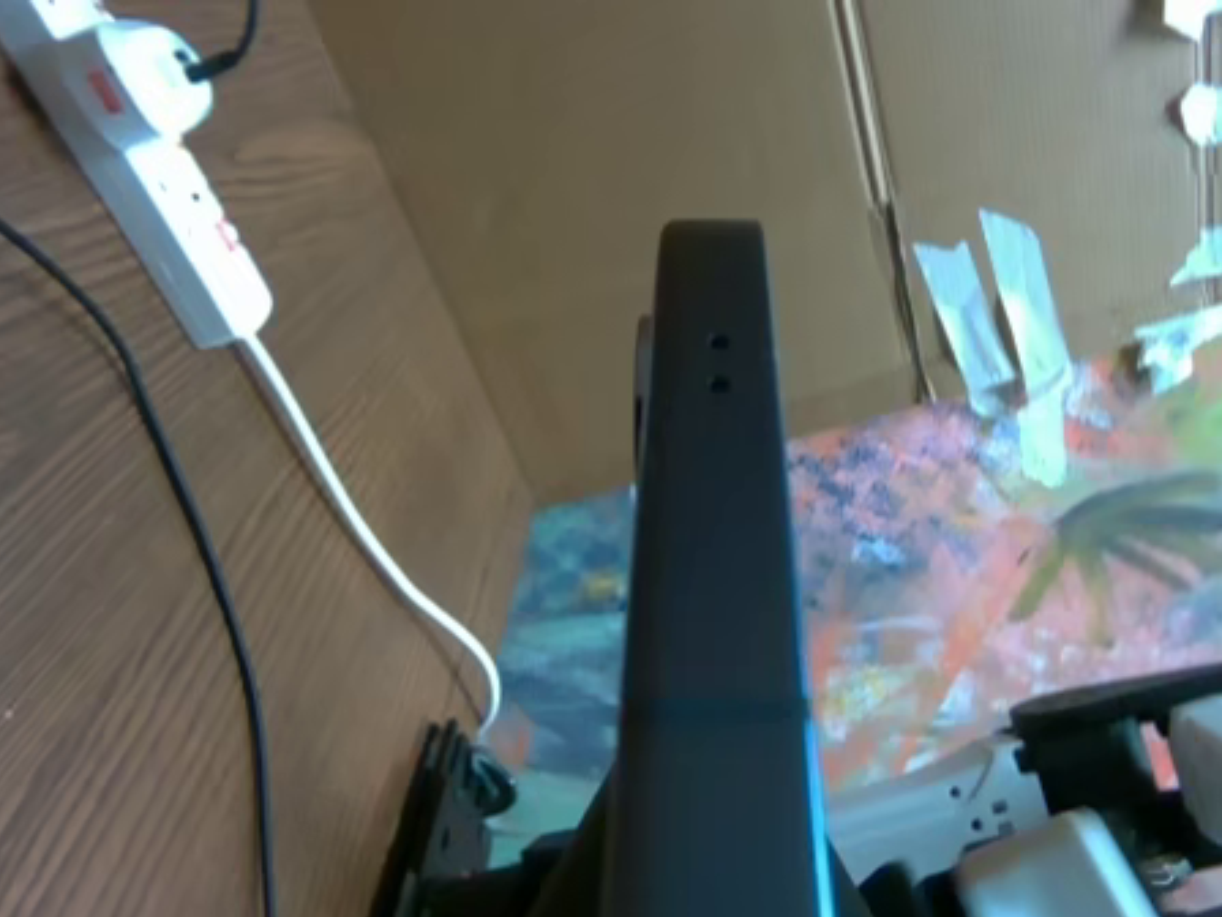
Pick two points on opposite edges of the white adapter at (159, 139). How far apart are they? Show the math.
Physical size ≈ 6.7 cm
Edges: (93, 182), (212, 106)
Size in pixels = √((212 - 93)² + (182 - 106)²) = 141 px
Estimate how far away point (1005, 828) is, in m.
0.441
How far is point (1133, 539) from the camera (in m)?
1.074
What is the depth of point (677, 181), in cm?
83.0
